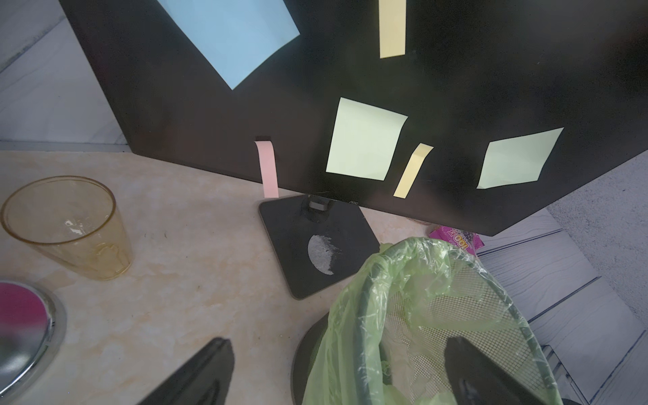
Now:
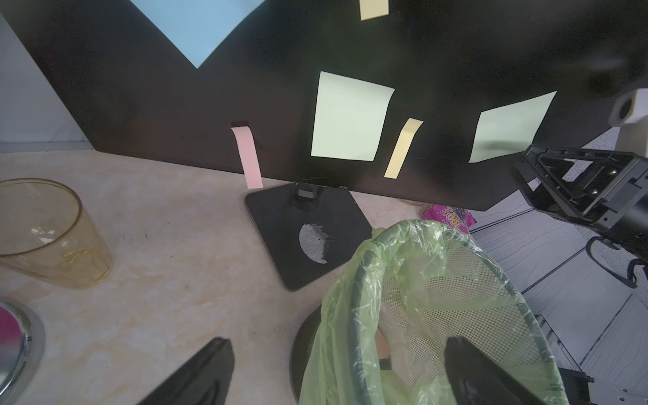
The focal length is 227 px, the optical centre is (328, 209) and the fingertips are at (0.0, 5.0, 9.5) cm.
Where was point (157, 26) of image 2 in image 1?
[202, 53]
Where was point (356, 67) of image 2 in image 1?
[373, 95]
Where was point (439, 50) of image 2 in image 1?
[451, 85]
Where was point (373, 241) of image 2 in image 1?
[381, 255]
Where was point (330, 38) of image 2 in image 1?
[352, 70]
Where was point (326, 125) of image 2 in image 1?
[341, 145]
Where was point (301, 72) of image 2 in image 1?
[323, 97]
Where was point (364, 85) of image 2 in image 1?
[379, 112]
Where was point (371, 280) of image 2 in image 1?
[378, 291]
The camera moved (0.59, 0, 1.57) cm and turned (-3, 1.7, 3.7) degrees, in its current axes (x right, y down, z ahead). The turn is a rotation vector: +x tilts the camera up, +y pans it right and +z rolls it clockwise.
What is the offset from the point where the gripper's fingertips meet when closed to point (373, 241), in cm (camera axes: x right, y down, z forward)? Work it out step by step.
In image 1: (381, 255)
Lens distortion: small
Without the rotation = (381, 255) rotated by (3, -1.7, -3.7) degrees = (376, 239)
Shift in x = 376 − 373 = 3 px, too small to triangulate
Depth ≈ 21.0 cm
Right of the camera ≈ 4.1 cm
Down from the camera ≈ 2.7 cm
From the fingertips = (right, down, depth) − fingertips = (4.1, 2.7, 21.0) − (0.0, 5.0, 9.5) = (4.1, -2.3, 11.5) cm
Between the fingers? no
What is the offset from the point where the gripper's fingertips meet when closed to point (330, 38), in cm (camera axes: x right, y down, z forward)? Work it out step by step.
In image 1: (352, 70)
Lens distortion: small
Without the rotation = (352, 70) rotated by (3, -1.7, -3.7) degrees = (336, 52)
Shift in y = 52 − 38 = 14 px
Pixels from centre = 52 − 209 = -157 px
Depth = (focal length × move down − pixels from centre × move ahead) / shift = (227 × 0 − (-157) × 1.57) / 14 = (0 − (-246.49)) / 14 = 246.49 / 14 = 17.6 cm
Right of the camera ≈ 0.1 cm
Down from the camera ≈ -12.4 cm
From the fingertips = (right, down, depth) − fingertips = (0.1, -12.4, 17.6) − (0.0, 5.0, 9.5) = (0.1, -17.4, 8.1) cm
Between the fingers? no
